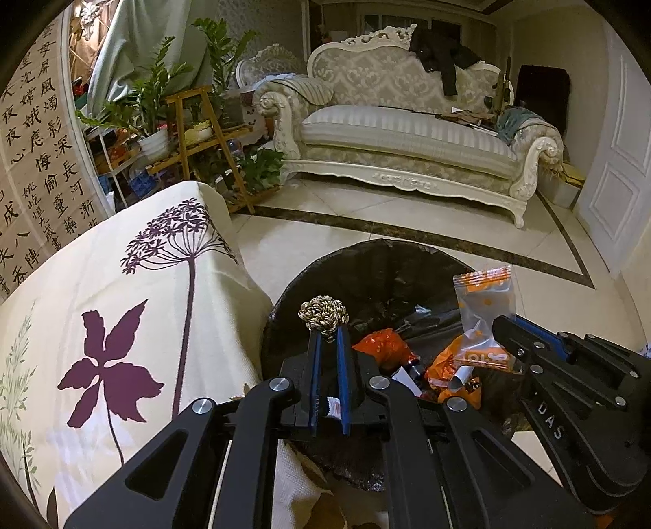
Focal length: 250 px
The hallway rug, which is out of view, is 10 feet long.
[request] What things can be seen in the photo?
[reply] Sofa, plants, wooden stand, floral cloth, lined bin, wrappers, metallic scourer, robot grippers, door
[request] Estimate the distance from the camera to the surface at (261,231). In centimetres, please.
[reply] 123.8
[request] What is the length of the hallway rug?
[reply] 10 feet
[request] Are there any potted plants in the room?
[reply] Yes, there are.
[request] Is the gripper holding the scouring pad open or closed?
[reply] Closed on the pad
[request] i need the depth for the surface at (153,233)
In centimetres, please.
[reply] 22.5
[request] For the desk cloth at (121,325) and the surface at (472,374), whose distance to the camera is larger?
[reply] surface at (472,374)
